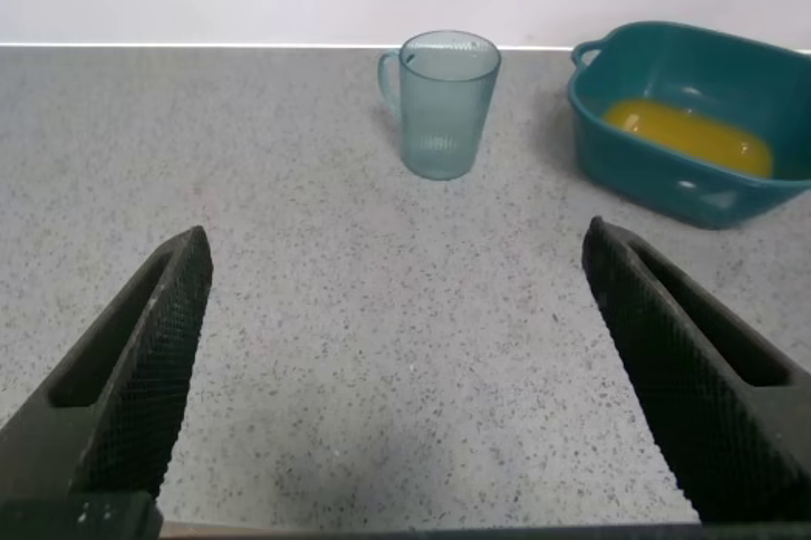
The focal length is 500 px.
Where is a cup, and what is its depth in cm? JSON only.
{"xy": [448, 102], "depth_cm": 40.3}
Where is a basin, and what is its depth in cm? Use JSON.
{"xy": [664, 153], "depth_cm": 36.9}
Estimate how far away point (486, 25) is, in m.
0.609
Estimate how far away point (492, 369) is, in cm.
34.8
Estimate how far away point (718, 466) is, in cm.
7.7
